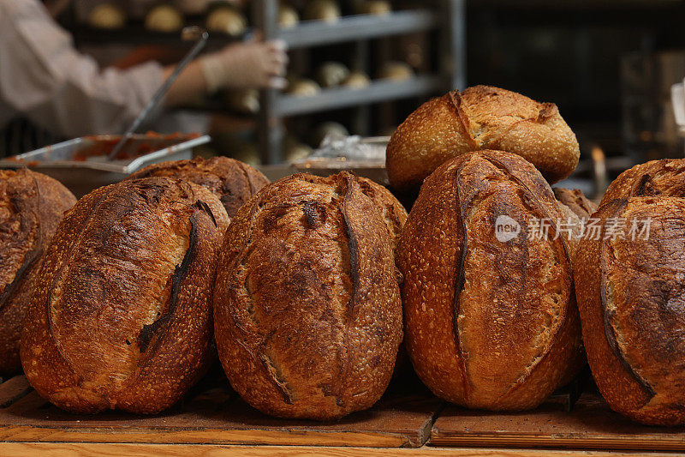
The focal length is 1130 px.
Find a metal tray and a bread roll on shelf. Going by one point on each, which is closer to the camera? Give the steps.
Metal tray: pixel (348, 158), depth ≈ 168.6 cm
Bread roll on shelf: pixel (480, 132), depth ≈ 132.3 cm
Compare the depths: 132.3 < 168.6
Closer: bread roll on shelf
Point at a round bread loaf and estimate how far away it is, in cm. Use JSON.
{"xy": [488, 285], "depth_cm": 119.1}
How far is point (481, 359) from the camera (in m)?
1.190
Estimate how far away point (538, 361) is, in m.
1.192
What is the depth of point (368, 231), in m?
1.228
